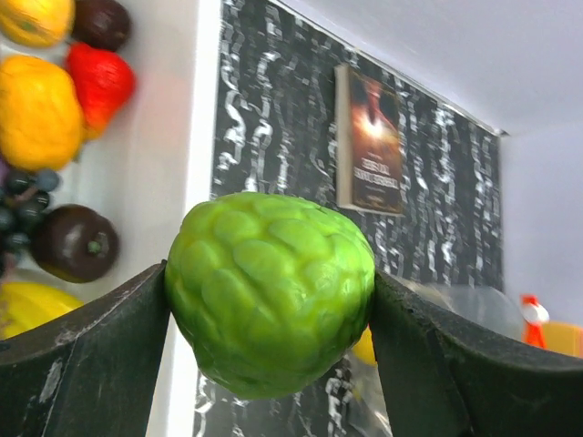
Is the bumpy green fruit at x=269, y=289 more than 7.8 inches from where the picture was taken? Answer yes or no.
no
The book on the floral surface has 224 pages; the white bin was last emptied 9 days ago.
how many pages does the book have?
224 pages
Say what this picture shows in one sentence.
A dark two-fingered gripper holds a bumpy green fruit-like object above a black and white floral surface, with a white bin of colourful produce to the left.
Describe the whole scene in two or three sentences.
A wrist camera looks down past two dark gripper fingers closed on a round, bumpy green item. On the left is a white container with yellow, red and dark fruit-like items, and behind the gripper is a black surface with a white floral pattern with a dark-covered book on it. Some clear plastic and an orange-red object are at the right, next to a plain pale area.
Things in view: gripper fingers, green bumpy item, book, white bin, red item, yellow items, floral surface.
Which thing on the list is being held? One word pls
Green
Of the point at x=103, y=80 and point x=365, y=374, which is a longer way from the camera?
point x=365, y=374
